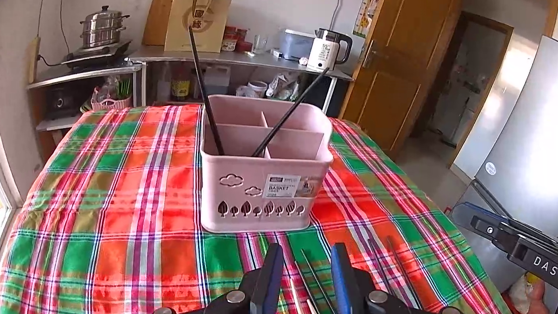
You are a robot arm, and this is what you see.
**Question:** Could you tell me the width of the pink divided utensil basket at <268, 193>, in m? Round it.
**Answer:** 0.14 metres

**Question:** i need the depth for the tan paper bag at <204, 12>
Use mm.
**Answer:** 904 millimetres

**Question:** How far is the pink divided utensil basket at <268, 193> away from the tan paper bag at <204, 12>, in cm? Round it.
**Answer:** 118 centimetres

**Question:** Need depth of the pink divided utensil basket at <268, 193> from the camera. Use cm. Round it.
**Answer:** 27 centimetres

